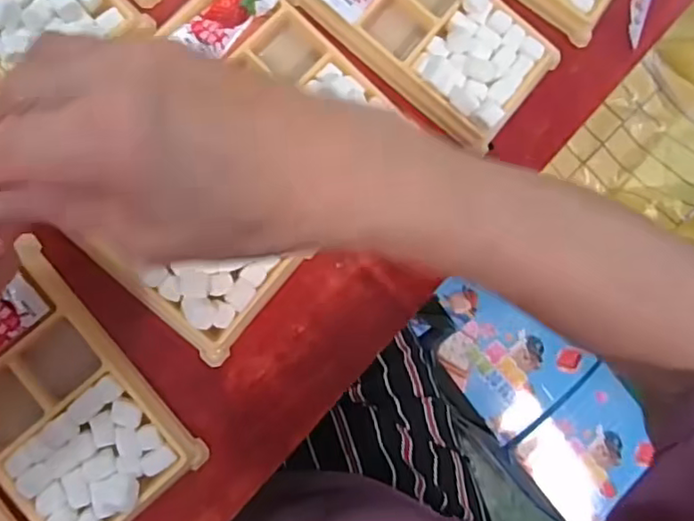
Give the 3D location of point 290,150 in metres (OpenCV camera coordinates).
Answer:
(-0.017, -0.033, 0.174)

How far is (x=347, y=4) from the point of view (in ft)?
1.002

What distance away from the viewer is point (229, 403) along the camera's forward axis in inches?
11.90

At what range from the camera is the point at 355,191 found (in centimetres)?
18.8

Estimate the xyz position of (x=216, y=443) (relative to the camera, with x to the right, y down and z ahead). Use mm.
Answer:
(-66, 87, 301)

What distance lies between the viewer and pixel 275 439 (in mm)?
307

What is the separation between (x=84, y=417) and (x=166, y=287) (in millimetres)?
69

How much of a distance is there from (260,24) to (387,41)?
73 mm

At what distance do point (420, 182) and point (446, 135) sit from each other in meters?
0.141

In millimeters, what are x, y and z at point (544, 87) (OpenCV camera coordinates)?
(110, -99, 341)

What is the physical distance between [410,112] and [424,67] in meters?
0.026

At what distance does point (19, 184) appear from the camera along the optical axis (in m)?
0.175

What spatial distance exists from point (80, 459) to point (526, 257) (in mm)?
215

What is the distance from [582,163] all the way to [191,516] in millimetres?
814

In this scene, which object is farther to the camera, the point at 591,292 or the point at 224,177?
the point at 591,292

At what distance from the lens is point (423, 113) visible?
0.326 m

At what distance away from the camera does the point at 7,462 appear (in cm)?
27.1

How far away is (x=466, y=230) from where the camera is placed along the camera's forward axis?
21.2 cm

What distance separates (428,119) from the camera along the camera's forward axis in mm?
328
